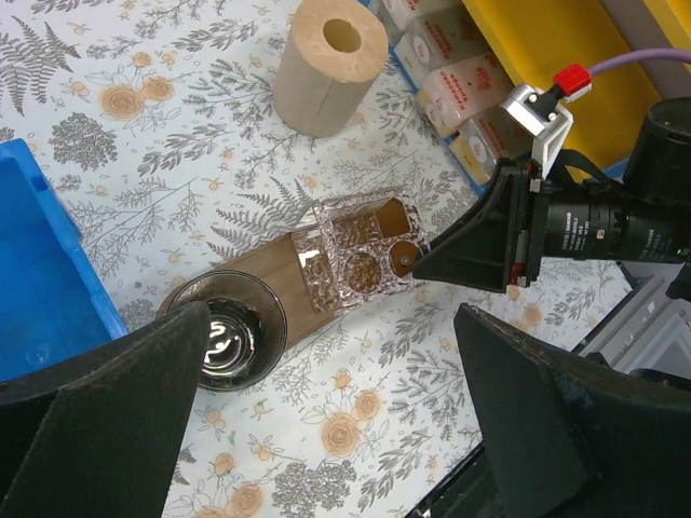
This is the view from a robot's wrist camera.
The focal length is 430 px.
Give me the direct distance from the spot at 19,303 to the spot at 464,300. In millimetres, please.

461 mm

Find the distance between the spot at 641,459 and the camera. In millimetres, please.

60 mm

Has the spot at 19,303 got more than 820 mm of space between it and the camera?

No

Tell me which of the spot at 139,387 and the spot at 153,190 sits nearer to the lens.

The spot at 139,387

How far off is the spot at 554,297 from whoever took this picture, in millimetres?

572 mm

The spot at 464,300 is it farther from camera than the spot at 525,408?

Yes

